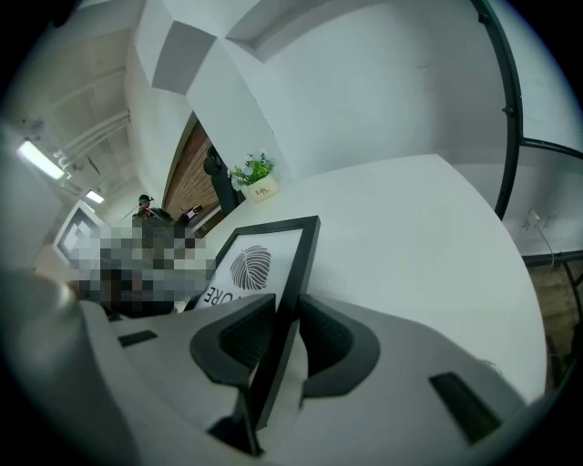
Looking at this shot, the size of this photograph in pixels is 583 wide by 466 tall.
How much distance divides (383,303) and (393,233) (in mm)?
97

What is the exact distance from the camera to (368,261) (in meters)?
0.15

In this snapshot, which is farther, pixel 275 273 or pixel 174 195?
pixel 174 195

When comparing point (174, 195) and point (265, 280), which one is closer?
point (265, 280)

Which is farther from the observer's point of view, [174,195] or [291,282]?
[174,195]

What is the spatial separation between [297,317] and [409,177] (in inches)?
13.35

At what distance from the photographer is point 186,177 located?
1.46m

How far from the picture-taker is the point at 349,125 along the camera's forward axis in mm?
411

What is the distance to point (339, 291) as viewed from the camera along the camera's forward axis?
13.6 centimetres

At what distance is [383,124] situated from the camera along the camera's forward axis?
375mm

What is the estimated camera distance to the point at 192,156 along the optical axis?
1108 mm

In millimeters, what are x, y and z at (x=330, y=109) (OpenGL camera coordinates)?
(136, 415, -384)

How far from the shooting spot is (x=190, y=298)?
13.8 cm

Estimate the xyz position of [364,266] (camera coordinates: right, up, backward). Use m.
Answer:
(0.085, -0.044, -0.145)

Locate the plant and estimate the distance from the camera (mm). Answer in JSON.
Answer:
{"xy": [256, 177], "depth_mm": 483}

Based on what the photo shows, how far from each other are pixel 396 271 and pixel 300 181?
0.47 metres

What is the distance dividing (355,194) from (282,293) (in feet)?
0.83

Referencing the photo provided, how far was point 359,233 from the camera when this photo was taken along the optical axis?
18.7cm
